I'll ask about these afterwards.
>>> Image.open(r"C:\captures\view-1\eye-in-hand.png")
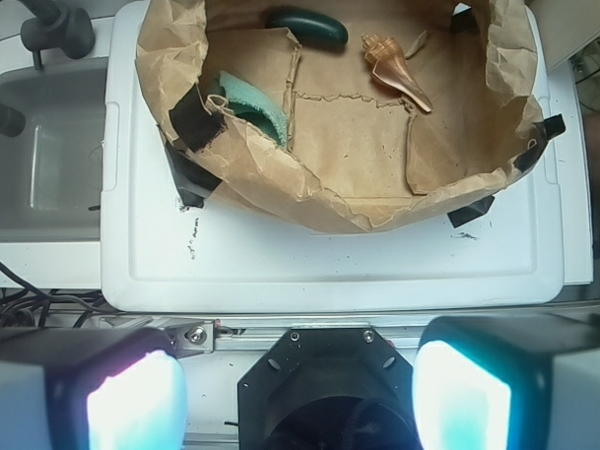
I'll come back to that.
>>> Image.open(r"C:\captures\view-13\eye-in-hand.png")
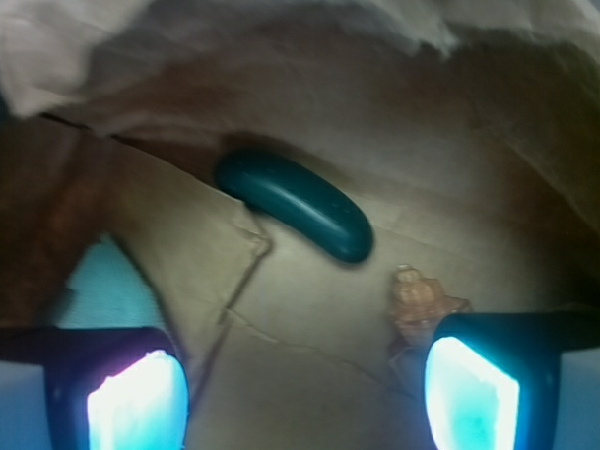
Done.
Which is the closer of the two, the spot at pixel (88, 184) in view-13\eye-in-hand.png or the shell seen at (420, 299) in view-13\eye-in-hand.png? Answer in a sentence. The shell seen at (420, 299) in view-13\eye-in-hand.png is closest.
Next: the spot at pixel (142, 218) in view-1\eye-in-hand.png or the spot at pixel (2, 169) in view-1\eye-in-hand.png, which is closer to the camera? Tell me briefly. the spot at pixel (142, 218) in view-1\eye-in-hand.png
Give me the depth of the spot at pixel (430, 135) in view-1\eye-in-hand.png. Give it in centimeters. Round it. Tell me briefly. Close to 29 centimeters.
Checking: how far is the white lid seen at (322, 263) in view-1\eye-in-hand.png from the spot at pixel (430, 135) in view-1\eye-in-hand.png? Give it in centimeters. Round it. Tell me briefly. Around 15 centimeters, point to point.
